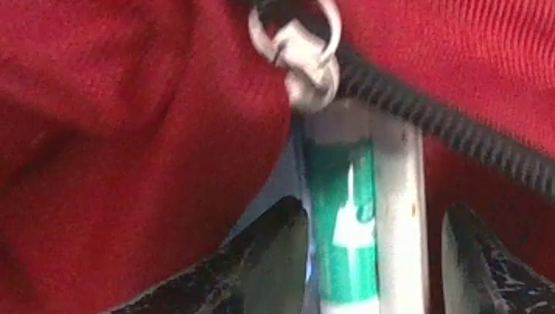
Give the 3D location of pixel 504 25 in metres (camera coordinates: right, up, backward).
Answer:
(0.038, 0.022, -0.106)

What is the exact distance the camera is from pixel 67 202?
155 mm

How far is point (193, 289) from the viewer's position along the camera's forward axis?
0.095 metres

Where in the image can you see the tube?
(345, 251)

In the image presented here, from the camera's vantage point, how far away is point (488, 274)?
93mm

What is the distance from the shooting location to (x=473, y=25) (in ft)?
0.356

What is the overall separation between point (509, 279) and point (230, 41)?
0.066 metres

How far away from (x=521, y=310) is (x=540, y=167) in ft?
0.084

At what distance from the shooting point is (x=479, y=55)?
108mm

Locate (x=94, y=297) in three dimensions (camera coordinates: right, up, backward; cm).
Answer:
(-3.8, -3.0, -15.3)

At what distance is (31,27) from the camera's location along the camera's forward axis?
0.133 meters

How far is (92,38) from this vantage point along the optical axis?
0.440 feet

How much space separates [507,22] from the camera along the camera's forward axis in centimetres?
10.6
